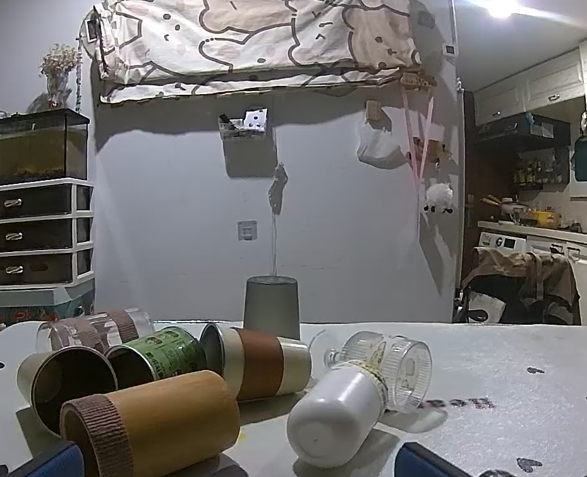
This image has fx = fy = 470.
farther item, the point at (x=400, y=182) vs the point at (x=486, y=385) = point at (x=400, y=182)
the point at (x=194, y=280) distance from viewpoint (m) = 1.4
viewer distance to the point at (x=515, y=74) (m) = 2.9
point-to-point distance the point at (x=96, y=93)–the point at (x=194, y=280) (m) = 0.7
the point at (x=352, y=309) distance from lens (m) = 1.4
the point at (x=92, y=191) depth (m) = 1.4
